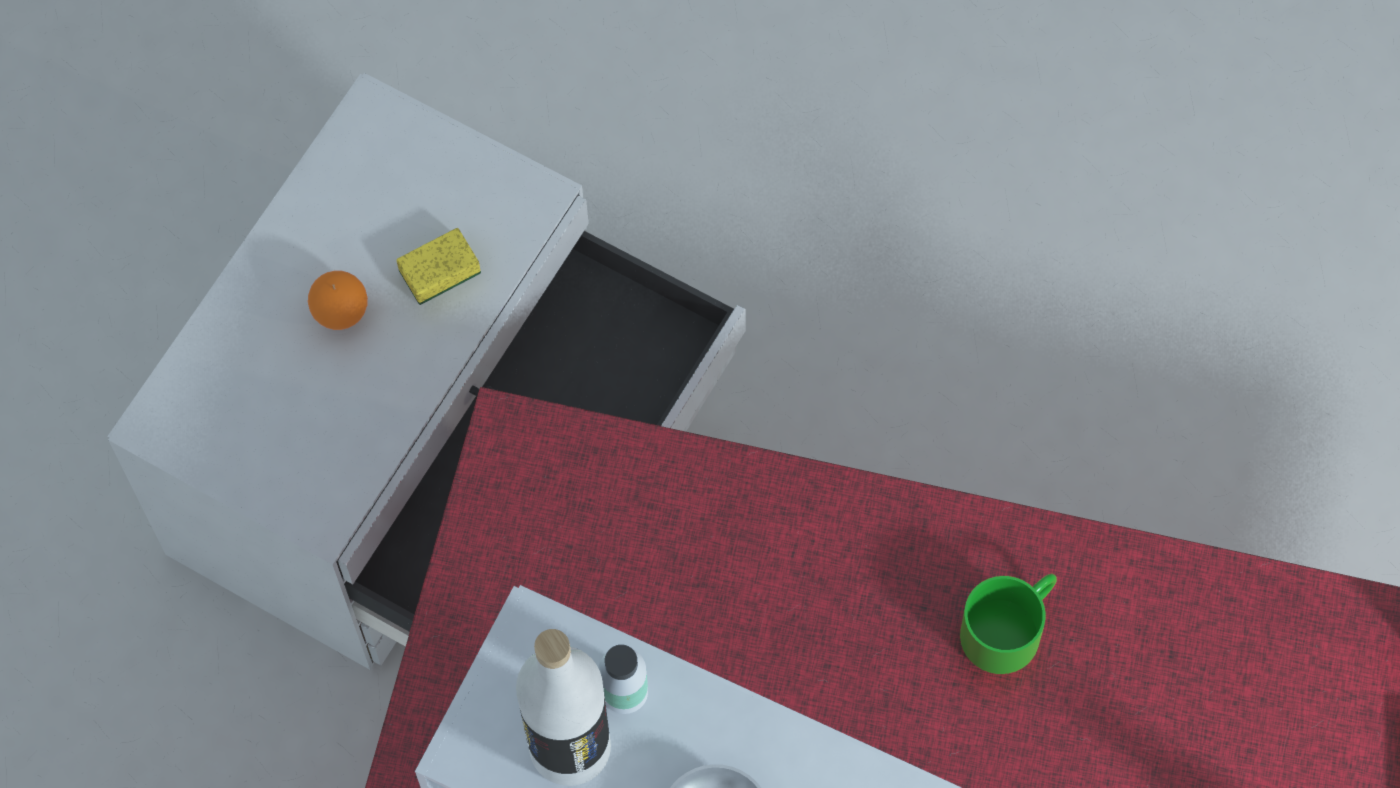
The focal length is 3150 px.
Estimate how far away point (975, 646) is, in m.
3.400
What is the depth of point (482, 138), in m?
3.924
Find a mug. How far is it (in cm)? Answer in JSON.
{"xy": [1004, 622], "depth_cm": 346.5}
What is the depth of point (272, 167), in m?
4.369
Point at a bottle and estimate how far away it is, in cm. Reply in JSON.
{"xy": [623, 679], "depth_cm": 286.7}
